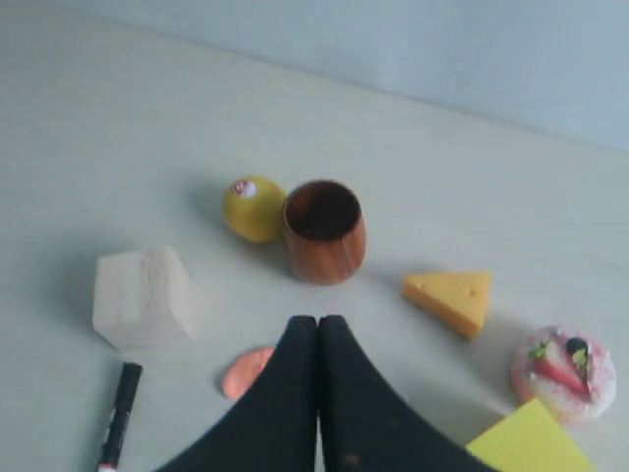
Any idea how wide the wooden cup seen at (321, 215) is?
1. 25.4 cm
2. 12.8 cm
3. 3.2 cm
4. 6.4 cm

4

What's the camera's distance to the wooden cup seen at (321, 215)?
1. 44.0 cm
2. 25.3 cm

1

